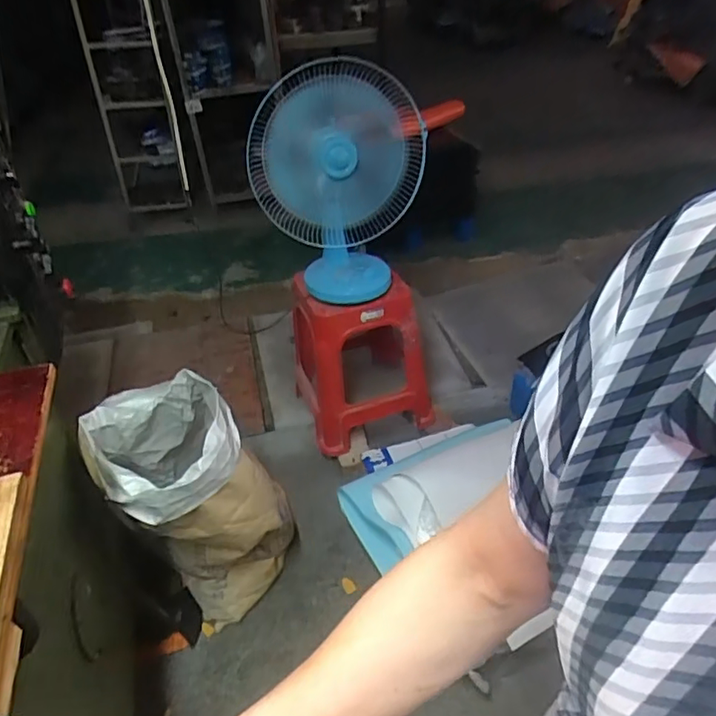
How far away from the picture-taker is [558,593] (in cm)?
29.6

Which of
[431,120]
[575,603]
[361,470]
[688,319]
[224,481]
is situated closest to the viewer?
[688,319]

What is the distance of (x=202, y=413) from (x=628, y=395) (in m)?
1.187

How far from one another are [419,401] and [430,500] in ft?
1.725

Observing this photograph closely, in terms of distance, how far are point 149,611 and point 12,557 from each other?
872mm

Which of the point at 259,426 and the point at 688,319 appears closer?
the point at 688,319

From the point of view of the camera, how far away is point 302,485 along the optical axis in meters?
1.701

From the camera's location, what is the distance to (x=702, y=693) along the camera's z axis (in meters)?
0.211

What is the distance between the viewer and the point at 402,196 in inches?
58.40

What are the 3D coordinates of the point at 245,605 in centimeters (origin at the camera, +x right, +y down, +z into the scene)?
(-28.4, 62.8, 141.3)

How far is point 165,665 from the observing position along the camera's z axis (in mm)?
1338

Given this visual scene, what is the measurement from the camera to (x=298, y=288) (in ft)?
5.920

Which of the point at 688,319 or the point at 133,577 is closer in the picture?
the point at 688,319

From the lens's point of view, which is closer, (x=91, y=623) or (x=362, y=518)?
(x=91, y=623)

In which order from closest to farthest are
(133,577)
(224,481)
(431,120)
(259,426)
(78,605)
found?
(78,605)
(224,481)
(133,577)
(259,426)
(431,120)

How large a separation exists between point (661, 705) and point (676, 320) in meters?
0.154

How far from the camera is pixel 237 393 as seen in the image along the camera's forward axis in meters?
2.048

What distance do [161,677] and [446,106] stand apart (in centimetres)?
250.2

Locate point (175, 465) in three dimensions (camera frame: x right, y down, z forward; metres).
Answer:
(-0.440, 0.258, 1.345)

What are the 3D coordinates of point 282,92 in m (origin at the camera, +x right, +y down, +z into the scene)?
(-0.182, -0.641, 1.347)

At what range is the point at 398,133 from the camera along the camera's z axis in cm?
216.0

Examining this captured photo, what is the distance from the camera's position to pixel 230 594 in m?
1.399

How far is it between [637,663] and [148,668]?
1.382m
